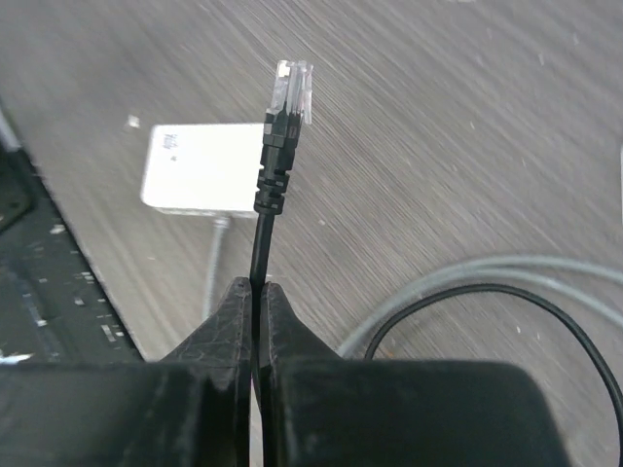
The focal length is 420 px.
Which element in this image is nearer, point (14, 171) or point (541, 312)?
point (541, 312)

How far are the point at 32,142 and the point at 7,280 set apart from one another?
134 mm

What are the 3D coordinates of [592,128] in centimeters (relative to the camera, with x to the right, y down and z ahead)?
(19.2, -7.2, 31.1)

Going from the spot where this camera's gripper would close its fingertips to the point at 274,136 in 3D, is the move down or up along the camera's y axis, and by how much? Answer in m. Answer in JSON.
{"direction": "up", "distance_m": 0.048}

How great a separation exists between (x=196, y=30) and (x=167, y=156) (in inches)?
5.41

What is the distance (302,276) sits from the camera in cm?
31.3

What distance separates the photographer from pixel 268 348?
3.33 inches

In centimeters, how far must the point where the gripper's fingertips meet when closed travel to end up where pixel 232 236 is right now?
18.5

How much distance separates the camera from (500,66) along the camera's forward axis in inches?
13.04

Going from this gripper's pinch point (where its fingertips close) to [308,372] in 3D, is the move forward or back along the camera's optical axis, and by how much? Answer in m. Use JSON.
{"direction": "back", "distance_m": 0.114}

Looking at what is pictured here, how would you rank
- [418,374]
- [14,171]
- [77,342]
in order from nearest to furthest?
1. [418,374]
2. [77,342]
3. [14,171]

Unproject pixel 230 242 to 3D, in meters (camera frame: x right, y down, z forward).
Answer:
(-0.064, 0.007, 0.327)

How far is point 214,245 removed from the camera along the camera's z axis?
326 millimetres

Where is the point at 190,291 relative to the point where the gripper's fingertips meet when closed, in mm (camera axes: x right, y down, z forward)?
(-76, 25, 173)

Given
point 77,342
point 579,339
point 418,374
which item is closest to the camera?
point 418,374

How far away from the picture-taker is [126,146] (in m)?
0.361

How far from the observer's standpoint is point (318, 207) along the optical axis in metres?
0.324

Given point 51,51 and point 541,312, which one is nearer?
point 541,312

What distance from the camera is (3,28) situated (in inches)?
16.46

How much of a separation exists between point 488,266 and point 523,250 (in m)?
0.026

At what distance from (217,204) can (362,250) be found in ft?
0.368

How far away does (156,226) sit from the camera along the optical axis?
1.110 ft

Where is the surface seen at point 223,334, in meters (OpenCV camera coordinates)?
(-0.019, 0.022, 0.091)

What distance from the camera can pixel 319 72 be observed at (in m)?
0.351

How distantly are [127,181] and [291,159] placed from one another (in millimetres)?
276

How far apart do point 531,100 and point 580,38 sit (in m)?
0.060

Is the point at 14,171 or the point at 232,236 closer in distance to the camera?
the point at 232,236
